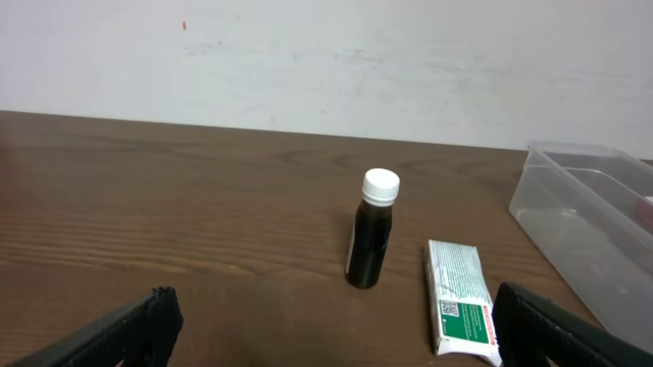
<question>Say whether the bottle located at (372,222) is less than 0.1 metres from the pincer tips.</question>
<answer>no</answer>
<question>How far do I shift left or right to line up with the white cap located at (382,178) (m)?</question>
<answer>right by 0.044 metres</answer>
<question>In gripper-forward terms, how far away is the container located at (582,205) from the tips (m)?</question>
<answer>approximately 0.215 metres</answer>
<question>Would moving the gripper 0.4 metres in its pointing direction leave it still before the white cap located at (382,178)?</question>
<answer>no</answer>
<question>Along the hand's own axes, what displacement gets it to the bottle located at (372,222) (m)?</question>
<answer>right by 0.037 metres, down by 0.081 metres, forward by 0.167 metres</answer>
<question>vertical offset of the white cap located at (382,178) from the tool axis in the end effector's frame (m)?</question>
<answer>down by 0.043 metres</answer>
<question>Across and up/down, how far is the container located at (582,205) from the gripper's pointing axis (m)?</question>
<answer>right by 0.253 metres, down by 0.091 metres</answer>
